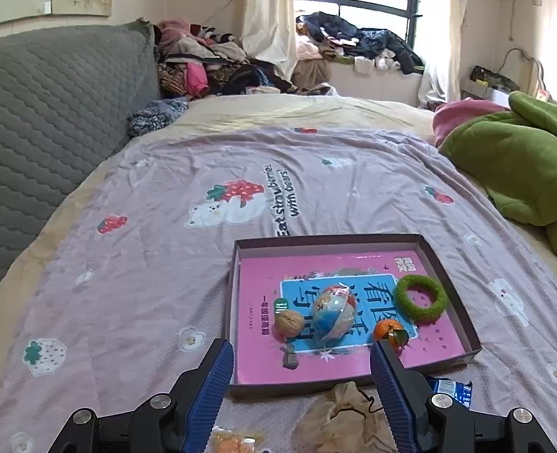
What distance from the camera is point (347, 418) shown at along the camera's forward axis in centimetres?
19.5

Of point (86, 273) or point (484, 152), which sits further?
point (484, 152)

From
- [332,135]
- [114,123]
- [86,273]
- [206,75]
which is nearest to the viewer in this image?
[86,273]

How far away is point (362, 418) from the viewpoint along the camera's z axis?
19.5 cm

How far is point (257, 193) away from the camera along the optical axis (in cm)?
57.3

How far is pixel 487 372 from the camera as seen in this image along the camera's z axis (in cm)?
24.5

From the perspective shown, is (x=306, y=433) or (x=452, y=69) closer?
(x=306, y=433)

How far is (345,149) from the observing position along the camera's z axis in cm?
74.5

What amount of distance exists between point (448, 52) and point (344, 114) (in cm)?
192.5

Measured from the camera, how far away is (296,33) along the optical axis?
2266mm

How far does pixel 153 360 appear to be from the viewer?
0.935 ft

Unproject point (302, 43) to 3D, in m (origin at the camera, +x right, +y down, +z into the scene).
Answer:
(0.165, -1.632, 2.170)

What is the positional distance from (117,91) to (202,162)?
715 millimetres

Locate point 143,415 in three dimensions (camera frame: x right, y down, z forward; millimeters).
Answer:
(-41, 52, 63)

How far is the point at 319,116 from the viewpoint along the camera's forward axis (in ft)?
3.664

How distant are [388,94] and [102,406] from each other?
304.0 centimetres

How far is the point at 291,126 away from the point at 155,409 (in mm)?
1003

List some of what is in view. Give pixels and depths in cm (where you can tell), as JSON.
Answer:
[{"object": "shallow box", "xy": [433, 343], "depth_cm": 29.7}, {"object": "mesh pouch", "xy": [346, 430]}, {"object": "walnut", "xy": [289, 322], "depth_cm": 31.0}, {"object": "pink sheet", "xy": [147, 254], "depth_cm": 43.8}]
